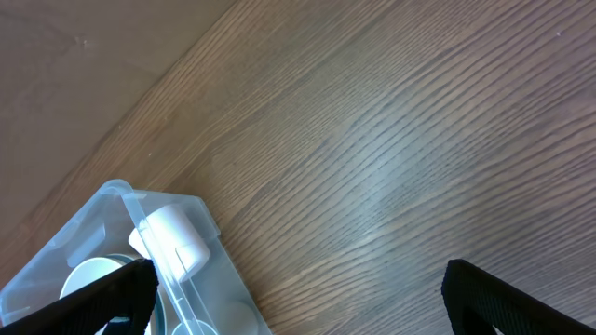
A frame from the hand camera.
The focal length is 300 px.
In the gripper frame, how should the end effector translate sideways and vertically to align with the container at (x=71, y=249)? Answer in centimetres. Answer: Left 29.4 centimetres, then down 19.0 centimetres.
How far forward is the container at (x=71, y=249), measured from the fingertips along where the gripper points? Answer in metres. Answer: 0.236 metres.
